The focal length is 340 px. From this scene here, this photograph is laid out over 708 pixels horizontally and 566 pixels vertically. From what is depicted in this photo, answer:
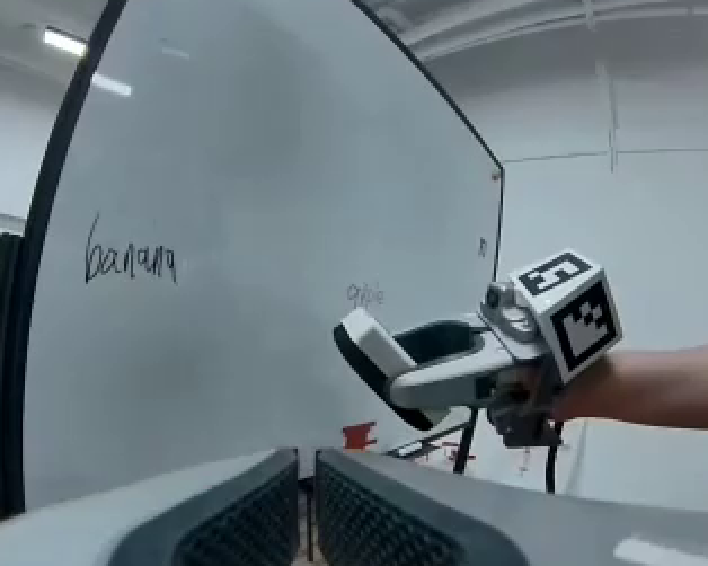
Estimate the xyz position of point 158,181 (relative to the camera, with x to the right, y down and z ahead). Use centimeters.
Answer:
(-22.6, -12.1, 35.0)

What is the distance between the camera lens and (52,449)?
0.265 m

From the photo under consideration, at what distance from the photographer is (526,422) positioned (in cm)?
27.9

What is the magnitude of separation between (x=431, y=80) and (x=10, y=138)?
15.060 feet

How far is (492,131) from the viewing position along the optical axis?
7.065 feet

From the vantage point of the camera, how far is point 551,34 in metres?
1.994

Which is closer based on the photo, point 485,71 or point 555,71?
point 555,71

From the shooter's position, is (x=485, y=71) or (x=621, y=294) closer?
(x=621, y=294)

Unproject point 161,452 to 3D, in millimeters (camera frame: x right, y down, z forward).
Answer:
(-244, 221, 368)

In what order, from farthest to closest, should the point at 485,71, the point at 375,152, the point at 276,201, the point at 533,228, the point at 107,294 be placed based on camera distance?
the point at 485,71, the point at 533,228, the point at 375,152, the point at 276,201, the point at 107,294

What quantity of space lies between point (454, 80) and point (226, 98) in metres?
2.561

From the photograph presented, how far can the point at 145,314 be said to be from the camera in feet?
1.146

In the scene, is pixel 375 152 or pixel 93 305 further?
pixel 375 152

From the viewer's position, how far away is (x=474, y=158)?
1062mm

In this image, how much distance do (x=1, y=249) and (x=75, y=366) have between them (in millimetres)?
145

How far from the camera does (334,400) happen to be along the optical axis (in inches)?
24.51

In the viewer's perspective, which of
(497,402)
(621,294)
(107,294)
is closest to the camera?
(497,402)

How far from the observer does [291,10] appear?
0.482 m

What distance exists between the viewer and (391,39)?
2.292 ft

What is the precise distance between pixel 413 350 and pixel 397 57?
0.714 meters

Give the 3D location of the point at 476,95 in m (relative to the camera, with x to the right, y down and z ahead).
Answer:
(0.913, -1.344, 2.264)

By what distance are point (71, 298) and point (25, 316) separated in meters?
0.050

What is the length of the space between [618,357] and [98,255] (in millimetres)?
532
